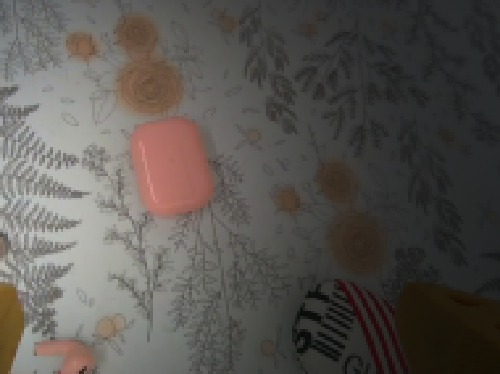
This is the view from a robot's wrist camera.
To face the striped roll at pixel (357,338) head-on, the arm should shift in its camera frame down.
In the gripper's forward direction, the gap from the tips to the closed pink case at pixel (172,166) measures 13 centimetres.
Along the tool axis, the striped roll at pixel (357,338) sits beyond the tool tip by 7 centimetres.
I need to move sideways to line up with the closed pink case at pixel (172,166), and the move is 2 centimetres to the left.
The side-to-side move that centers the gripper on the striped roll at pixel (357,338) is 8 centimetres to the right.
